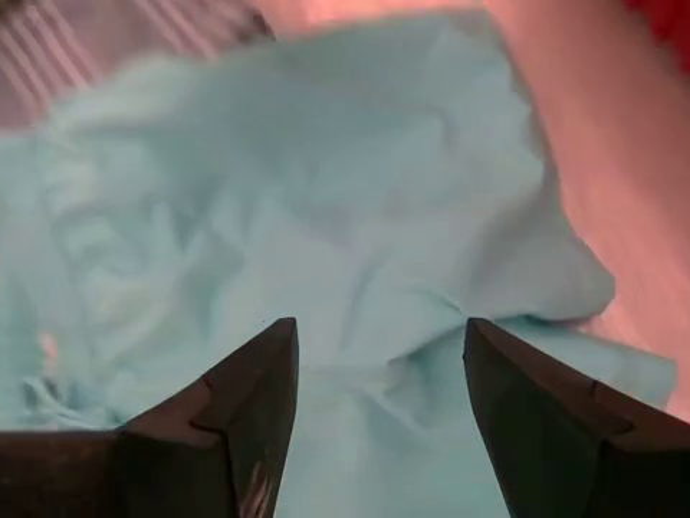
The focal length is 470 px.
**Question:** Roughly how far is point (x=444, y=363) from point (x=598, y=59) in the actual scene?
**Answer:** distance from point (x=444, y=363) to point (x=598, y=59) is roughly 24.9 cm

**Question:** Compute the depth of point (x=358, y=279) in camera coordinates.
**Answer:** Seen from the camera, point (x=358, y=279) lies at a depth of 29.7 cm.

**Question:** what depth is point (x=286, y=192) at
**Answer:** The estimated depth of point (x=286, y=192) from the camera is 33.2 cm.

**Question:** I want to know how far point (x=358, y=279) is from point (x=618, y=192).
**Answer:** From point (x=358, y=279) to point (x=618, y=192) it is 18.1 cm.

